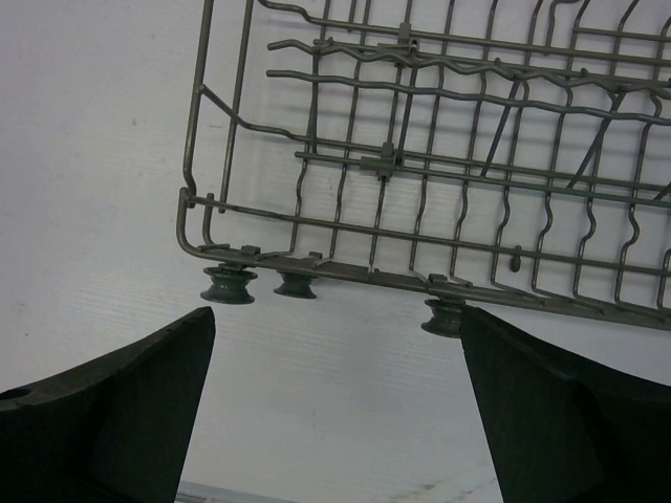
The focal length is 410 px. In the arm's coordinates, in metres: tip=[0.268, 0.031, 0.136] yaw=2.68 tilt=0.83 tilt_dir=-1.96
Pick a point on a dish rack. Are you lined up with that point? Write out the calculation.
Dish rack: at (623, 83)
Going straight down, the gripper lands at: (352, 283)
Error right in the image ≈ 0.186 m
Error up in the image ≈ 0.137 m
Image right, in the arm's axes = (cos(yaw), sin(yaw)) = (cos(2.68), sin(2.68)) = (-0.895, 0.445)
Image up, in the arm's axes = (-sin(yaw), cos(yaw)) = (-0.445, -0.895)
Move = error right * image right + error up * image up = 0.186 * (-0.895, 0.445) + 0.137 * (-0.445, -0.895) = (-0.227, -0.040) m
Target = tip + move = (0.268, 0.031) + (-0.227, -0.040) = (0.041, -0.009) m
Distance to move = sqrt((-0.227)^2 + (-0.040)^2) = 0.230 m
Lined up (within 0.02 m)? 0.230 >= 0.02, so no
